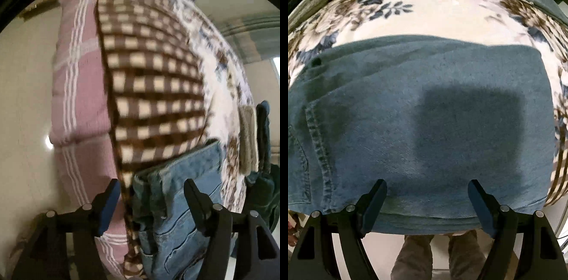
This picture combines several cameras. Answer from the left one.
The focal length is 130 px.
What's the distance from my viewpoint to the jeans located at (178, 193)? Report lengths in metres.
0.134 m from the camera.

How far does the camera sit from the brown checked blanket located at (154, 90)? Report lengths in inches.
The depth is 5.5 in.

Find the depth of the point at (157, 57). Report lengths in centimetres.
The point at (157, 57) sits about 14.1 cm away.

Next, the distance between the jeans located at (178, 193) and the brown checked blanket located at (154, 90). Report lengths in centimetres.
Roughly 11.6 cm in a straight line.

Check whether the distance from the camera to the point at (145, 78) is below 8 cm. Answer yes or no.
No.

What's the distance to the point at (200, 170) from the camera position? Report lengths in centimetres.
Approximately 16.9 cm.

